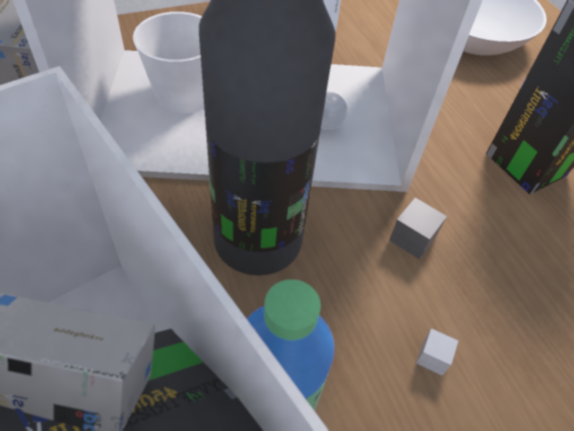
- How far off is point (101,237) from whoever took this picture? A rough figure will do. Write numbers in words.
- Forty-four centimetres
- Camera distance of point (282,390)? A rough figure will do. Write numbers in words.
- Twenty-one centimetres
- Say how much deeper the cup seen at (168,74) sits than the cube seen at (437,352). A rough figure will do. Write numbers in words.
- Twelve centimetres
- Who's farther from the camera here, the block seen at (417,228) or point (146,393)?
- The block seen at (417,228)
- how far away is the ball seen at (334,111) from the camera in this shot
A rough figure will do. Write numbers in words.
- Fifty-seven centimetres
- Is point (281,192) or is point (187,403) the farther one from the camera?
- Point (281,192)
